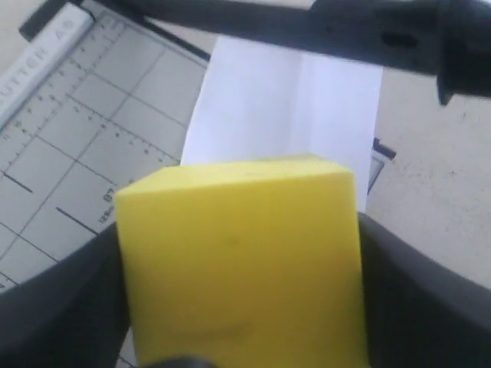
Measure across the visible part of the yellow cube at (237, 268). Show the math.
Real size: about 6.3 cm
Edges: (125, 277), (360, 259)
Apparent size = sqrt((360 - 125)^2 + (277 - 259)^2) = 236 px
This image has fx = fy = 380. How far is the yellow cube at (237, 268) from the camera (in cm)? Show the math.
Depth = focal length * real size / apparent size = 380 * 6.3 / 236 = 10.1 cm
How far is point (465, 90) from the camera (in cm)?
13.0
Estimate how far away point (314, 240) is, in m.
0.10
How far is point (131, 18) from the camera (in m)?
0.25
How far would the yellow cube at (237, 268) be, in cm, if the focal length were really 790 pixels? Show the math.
Depth = focal length * real size / apparent size = 790 * 6.3 / 236 = 21.1 cm
